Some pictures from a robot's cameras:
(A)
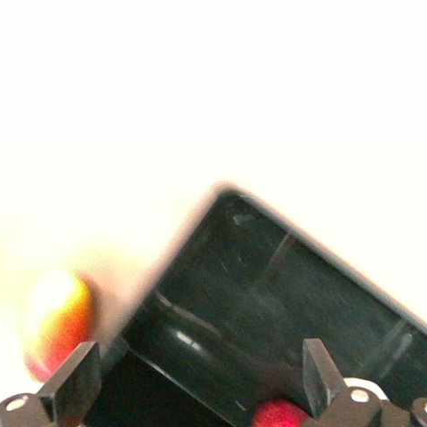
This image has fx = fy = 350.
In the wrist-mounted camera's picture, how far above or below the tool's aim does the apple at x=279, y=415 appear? Down: 0.158 m
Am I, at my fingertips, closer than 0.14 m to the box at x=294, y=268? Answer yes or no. No
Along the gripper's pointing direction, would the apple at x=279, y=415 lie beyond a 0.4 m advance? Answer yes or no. No
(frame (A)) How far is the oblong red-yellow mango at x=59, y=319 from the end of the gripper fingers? 0.230 m
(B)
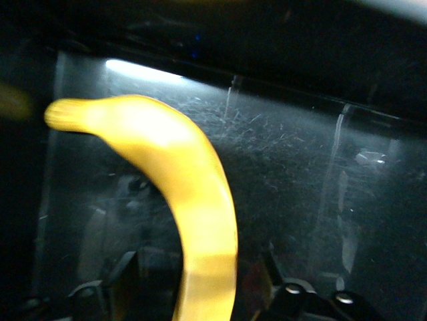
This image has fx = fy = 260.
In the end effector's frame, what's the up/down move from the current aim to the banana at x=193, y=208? Up: 0.040 m
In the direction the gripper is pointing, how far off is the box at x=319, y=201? 0.025 m
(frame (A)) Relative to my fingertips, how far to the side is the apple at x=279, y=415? Right: 0.066 m
